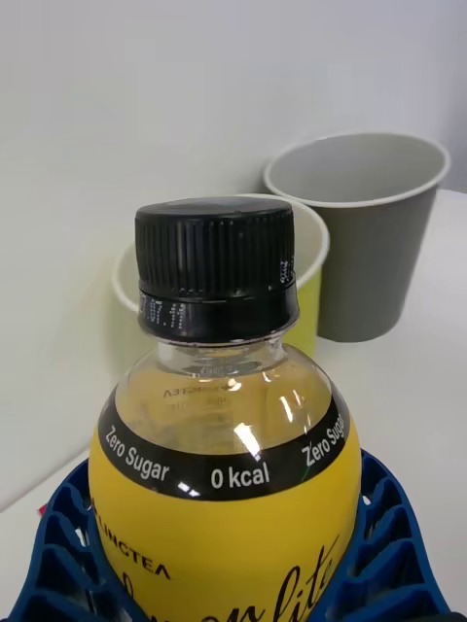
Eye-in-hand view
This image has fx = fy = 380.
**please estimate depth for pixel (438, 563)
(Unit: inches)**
approximately 13.4 inches

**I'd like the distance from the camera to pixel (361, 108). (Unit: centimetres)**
approximately 56.2 centimetres

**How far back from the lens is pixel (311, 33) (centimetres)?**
approximately 45.1 centimetres

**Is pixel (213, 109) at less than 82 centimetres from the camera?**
yes

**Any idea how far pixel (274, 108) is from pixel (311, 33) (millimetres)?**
approximately 95 millimetres

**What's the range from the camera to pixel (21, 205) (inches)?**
approximately 12.9 inches

